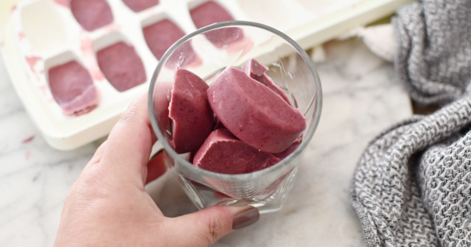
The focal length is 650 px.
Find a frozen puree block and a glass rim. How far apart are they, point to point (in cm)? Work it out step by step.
Frozen puree block: pixel (255, 112), depth ≈ 30.1 cm
Glass rim: pixel (249, 174), depth ≈ 29.9 cm
Difference across the image ≈ 2.9 cm
Depth difference = 30.1 - 29.9 = 0.2 cm
Distance = √(difference across the image² + depth difference²) = √(2.9² + 0.2²) = 2.9 cm
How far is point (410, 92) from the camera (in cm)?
41.9
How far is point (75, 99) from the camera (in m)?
0.40
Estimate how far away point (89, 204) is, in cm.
32.4
